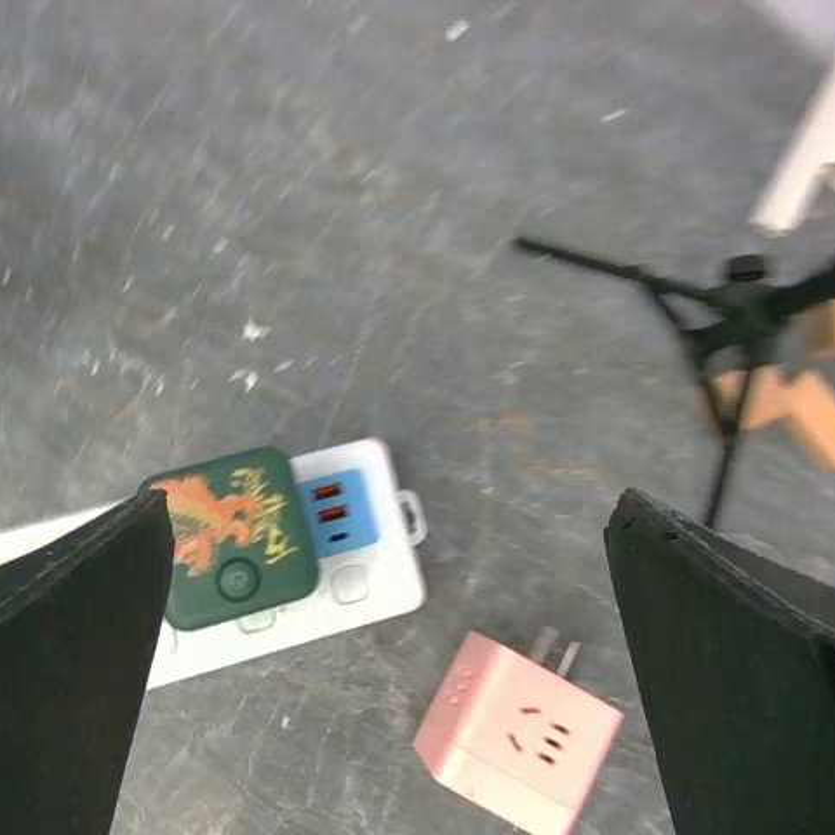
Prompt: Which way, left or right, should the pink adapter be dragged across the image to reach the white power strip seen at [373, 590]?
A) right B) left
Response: B

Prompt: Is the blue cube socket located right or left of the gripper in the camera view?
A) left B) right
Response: A

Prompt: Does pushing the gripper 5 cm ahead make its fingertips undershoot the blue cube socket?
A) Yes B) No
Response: A

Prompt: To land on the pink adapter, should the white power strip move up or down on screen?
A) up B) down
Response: B

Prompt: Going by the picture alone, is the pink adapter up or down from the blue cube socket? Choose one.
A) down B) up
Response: A

